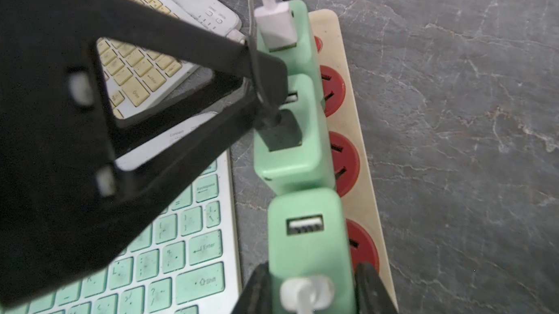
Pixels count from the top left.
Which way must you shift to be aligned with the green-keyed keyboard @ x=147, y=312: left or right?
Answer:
left
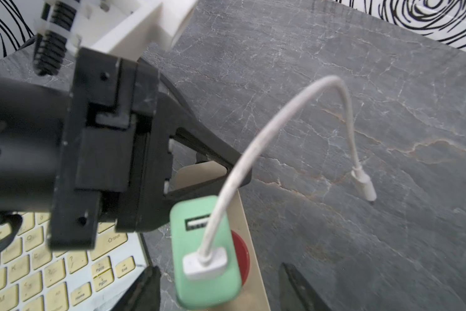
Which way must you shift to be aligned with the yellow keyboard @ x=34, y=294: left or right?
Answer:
left
